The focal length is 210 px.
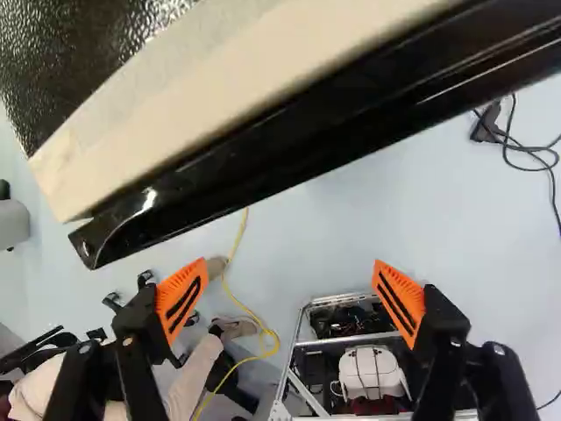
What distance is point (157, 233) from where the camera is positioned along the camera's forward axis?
153 mm

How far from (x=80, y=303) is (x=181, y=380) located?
1256 millimetres

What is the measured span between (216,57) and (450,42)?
103mm

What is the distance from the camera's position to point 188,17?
96 mm

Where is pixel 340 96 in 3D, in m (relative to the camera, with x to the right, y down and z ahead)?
(0.024, -0.057, 0.097)

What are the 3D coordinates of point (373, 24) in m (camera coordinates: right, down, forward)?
(0.033, -0.077, 0.081)

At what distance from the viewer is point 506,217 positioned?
0.776 metres

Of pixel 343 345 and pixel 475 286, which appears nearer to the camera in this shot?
pixel 343 345

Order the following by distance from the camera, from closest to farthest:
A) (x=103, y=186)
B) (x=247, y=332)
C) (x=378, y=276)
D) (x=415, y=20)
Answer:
(x=415, y=20) < (x=103, y=186) < (x=378, y=276) < (x=247, y=332)

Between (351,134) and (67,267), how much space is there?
6.822ft

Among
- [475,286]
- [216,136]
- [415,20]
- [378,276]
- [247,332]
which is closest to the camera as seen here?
[415,20]

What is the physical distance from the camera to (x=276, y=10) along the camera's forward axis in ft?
0.285

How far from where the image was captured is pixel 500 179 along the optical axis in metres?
0.749

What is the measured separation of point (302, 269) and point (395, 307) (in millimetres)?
884

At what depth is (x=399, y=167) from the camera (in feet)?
2.642

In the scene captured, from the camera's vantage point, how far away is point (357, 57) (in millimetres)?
89

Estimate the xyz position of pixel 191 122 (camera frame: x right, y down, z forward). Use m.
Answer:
(-0.051, -0.051, 0.109)

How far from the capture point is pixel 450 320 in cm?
11.2

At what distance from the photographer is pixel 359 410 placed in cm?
58.6

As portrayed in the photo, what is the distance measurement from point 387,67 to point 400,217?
865 mm

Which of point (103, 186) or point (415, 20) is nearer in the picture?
point (415, 20)

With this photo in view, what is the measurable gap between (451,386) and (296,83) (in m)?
0.146
